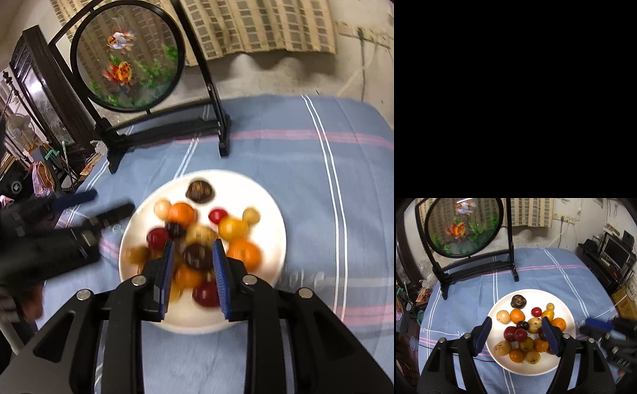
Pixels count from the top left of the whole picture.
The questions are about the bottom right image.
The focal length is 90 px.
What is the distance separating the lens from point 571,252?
53.2 centimetres

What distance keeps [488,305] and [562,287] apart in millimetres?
290

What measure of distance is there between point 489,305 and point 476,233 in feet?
0.863

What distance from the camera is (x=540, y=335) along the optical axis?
192 millimetres

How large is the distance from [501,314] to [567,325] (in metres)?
0.196

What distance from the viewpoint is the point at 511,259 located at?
367 mm

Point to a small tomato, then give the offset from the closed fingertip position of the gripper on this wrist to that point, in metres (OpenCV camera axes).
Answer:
(536, 311), offset (0.058, 0.017, 0.126)

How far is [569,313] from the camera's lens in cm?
24.4

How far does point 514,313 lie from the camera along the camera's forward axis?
9.45 inches

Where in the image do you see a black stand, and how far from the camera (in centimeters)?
[514,273], 37.2 centimeters

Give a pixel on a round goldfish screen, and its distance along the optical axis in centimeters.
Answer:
(463,225), 20.9 centimeters

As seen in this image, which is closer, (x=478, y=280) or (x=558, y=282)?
(x=558, y=282)

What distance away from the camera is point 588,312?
26.2cm

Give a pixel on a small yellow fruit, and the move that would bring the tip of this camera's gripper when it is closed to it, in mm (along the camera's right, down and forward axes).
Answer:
(550, 306), offset (105, 5, 140)

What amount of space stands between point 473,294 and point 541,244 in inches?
39.09

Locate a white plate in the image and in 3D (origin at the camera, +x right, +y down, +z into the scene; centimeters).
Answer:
[563, 303], at (14.8, 3.1, 26.4)

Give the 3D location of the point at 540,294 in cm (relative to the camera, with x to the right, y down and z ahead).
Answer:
(7.9, 0.3, 29.6)

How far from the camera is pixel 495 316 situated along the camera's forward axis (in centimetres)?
26.0

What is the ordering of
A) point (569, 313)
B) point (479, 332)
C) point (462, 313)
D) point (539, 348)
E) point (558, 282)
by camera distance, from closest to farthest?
point (479, 332) < point (539, 348) < point (569, 313) < point (462, 313) < point (558, 282)

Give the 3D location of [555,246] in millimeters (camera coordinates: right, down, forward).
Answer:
(486, -584, 961)

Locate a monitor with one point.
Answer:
[614, 250]

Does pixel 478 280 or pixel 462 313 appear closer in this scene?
pixel 462 313

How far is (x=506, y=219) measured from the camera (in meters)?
0.241
